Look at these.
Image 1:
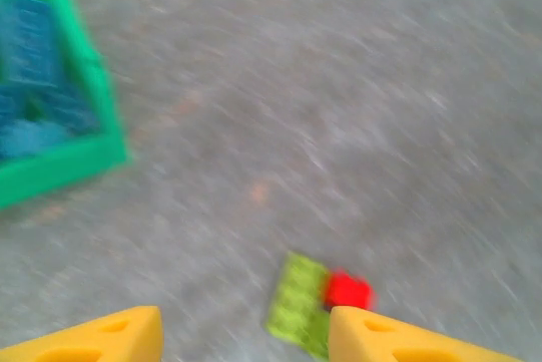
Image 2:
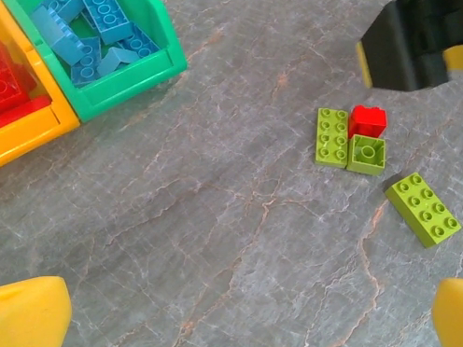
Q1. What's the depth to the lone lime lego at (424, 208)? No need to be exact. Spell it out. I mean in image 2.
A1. Thirty-four centimetres

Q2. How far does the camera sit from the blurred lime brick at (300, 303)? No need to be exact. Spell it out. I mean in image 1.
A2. Thirty centimetres

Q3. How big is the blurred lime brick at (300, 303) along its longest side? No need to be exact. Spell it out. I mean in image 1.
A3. Seven centimetres

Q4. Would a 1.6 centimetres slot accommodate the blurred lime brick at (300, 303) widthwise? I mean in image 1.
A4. No

